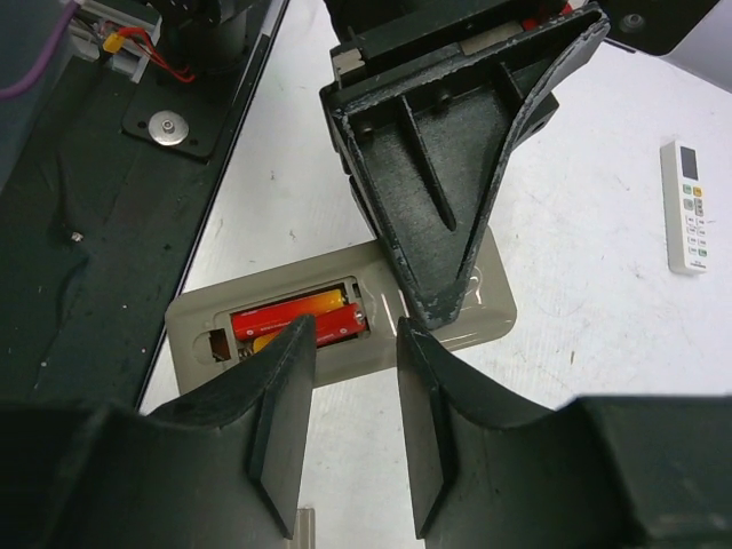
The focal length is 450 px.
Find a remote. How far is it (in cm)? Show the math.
Pixel: (684, 199)
Edges: (664, 209), (704, 206)
Span in pixels = √((704 − 664)² + (209 − 206)²) = 40 px
Actual span ≈ 4.1 cm
Depth = focal length × actual span ÷ span in pixels = 450 × 4.1 ÷ 40 = 46.1 cm
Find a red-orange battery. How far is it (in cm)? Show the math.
Pixel: (255, 323)
Edges: (234, 328), (343, 301)
Span in pixels = √((343 − 234)² + (328 − 301)²) = 112 px
Actual span ≈ 4.2 cm
Depth = focal length × actual span ÷ span in pixels = 450 × 4.2 ÷ 112 = 16.9 cm
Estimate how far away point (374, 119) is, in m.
0.157
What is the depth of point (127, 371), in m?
0.314
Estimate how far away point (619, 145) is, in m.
0.495
